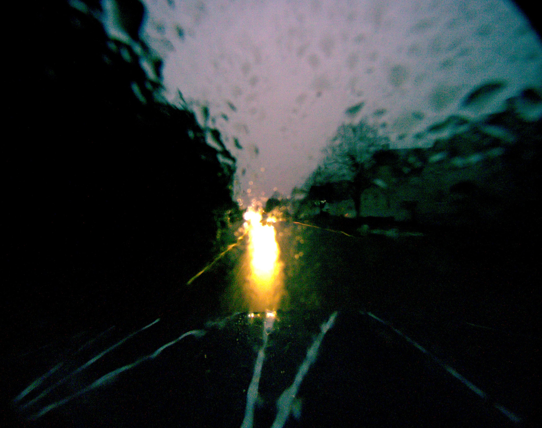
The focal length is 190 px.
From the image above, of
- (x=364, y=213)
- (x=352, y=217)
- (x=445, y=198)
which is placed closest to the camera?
(x=445, y=198)

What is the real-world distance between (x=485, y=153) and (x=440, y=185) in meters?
3.95

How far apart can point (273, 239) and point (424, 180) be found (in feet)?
56.8

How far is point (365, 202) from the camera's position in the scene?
101ft

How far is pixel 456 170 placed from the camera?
15.7m

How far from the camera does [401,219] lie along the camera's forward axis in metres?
21.8

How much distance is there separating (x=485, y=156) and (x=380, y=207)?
12.8 m

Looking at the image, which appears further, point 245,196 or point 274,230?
point 245,196

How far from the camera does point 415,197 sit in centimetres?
2431

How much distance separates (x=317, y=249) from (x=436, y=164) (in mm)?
17226

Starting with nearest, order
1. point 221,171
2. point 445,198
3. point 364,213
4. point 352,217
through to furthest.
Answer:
point 221,171
point 445,198
point 364,213
point 352,217

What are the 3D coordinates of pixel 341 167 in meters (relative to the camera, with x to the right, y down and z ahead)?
(7.79, -5.42, 21.42)

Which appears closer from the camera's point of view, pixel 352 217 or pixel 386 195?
pixel 386 195

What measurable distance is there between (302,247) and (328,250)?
1.26 meters

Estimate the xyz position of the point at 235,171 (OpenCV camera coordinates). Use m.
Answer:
(-3.07, -3.73, 16.02)

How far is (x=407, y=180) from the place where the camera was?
958 inches

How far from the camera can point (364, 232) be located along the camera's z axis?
13.1m

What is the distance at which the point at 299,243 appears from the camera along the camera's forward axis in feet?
33.9

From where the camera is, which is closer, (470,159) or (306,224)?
(470,159)

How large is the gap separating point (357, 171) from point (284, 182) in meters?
25.3

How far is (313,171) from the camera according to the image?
101 ft

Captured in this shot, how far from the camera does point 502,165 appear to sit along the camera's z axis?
12657 mm

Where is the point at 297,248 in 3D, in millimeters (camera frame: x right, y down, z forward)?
(1172, 1508, 8850)
